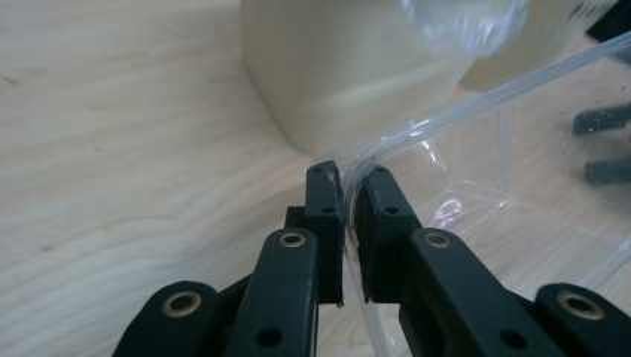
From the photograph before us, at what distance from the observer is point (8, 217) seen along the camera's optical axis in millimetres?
182

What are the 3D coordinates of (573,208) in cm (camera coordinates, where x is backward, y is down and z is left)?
(-26.7, 2.5, -21.5)

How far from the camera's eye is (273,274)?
0.063 meters

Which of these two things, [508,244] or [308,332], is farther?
[508,244]

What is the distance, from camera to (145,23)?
29.7 centimetres

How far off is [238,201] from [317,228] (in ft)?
0.467

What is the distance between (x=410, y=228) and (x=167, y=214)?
16.7 cm

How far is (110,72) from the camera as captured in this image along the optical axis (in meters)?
0.255

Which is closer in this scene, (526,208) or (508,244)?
(508,244)

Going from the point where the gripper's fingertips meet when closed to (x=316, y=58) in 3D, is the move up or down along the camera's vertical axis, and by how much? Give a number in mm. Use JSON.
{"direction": "up", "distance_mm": 74}

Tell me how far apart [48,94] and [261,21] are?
0.163m

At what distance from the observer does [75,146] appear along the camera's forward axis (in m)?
0.213

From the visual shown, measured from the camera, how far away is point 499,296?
55 millimetres

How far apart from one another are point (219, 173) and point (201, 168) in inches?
0.49

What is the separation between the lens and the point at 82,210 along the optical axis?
191 mm

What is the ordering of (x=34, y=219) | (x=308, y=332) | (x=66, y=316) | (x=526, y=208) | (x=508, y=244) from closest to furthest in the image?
1. (x=308, y=332)
2. (x=66, y=316)
3. (x=34, y=219)
4. (x=508, y=244)
5. (x=526, y=208)

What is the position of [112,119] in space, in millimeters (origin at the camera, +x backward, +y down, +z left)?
(-230, -43, 146)

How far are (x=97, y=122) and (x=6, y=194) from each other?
68 millimetres

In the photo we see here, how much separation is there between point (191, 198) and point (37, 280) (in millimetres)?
87

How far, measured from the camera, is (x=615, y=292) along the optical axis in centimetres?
22.7

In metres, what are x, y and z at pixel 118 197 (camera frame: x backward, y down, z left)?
(-0.200, 0.011, 0.123)

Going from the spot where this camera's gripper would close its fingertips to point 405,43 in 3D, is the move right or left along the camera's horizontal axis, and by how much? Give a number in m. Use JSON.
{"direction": "right", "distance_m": 0.040}

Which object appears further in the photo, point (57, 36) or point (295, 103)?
point (57, 36)

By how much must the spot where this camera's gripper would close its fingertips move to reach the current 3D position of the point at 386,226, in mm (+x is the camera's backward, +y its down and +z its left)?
(34, 4, -8)

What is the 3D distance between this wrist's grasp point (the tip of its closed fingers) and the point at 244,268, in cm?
10.4

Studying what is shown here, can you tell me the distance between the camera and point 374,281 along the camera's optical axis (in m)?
0.084

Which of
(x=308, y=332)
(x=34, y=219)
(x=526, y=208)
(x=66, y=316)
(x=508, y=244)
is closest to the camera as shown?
(x=308, y=332)
